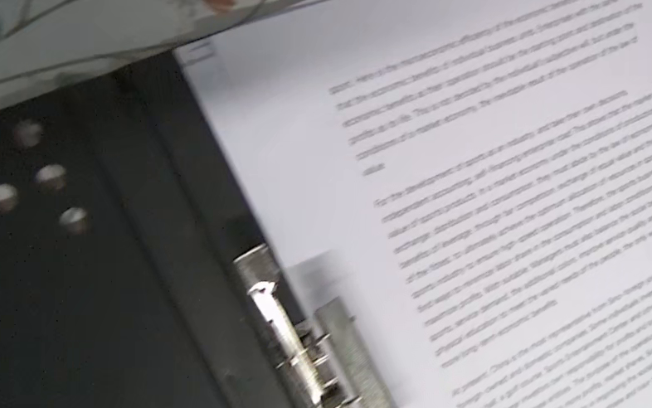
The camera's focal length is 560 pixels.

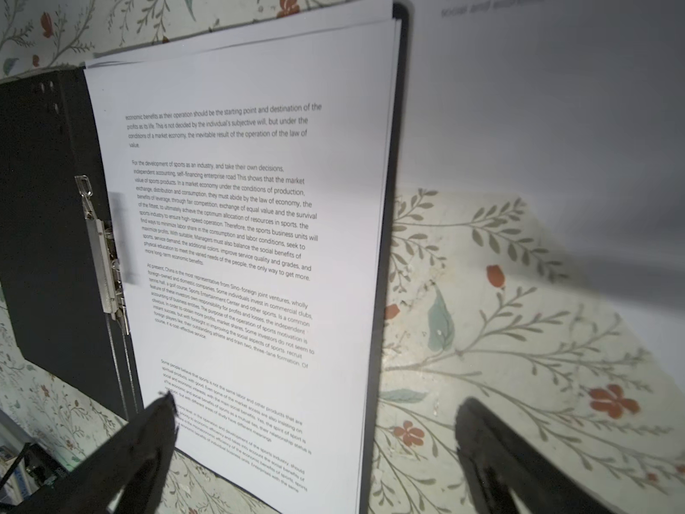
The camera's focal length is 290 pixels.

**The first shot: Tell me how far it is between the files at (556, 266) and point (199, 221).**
Between the files at (556, 266) and point (199, 221), the distance is 14.6cm.

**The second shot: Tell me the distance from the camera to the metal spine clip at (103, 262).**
Relative to the camera, the metal spine clip at (103, 262) sits at a depth of 21.0cm.

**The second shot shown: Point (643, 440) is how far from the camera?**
The range from the camera to point (643, 440) is 12.7cm.

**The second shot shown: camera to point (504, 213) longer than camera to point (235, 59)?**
no

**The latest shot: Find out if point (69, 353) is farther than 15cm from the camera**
yes

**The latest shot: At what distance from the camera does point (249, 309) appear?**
Relative to the camera, point (249, 309) sits at a depth of 18.7cm.

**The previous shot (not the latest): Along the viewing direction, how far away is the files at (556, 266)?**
By my estimate, the files at (556, 266) are 23.4cm from the camera.

